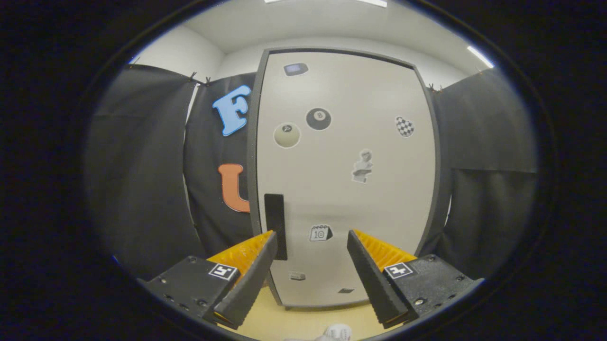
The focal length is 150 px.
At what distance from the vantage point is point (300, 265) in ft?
0.930

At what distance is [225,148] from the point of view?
849 mm

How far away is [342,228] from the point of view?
272 mm

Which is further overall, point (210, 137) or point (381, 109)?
point (210, 137)

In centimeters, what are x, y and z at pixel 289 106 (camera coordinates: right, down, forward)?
(-3.4, -14.0, 26.0)

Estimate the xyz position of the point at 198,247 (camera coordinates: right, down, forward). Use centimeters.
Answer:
(-89.0, 70.6, 84.3)

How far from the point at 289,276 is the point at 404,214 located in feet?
1.036

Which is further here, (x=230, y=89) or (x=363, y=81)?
(x=230, y=89)

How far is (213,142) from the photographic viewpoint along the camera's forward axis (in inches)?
33.35

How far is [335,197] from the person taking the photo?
26.8 centimetres

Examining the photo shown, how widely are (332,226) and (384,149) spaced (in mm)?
193

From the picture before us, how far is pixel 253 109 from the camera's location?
10.39 inches

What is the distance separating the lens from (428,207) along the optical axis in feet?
0.839

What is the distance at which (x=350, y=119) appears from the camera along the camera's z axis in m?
0.256

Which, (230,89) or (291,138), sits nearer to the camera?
(291,138)

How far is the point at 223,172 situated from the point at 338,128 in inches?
33.26

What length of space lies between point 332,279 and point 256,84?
1.797 feet
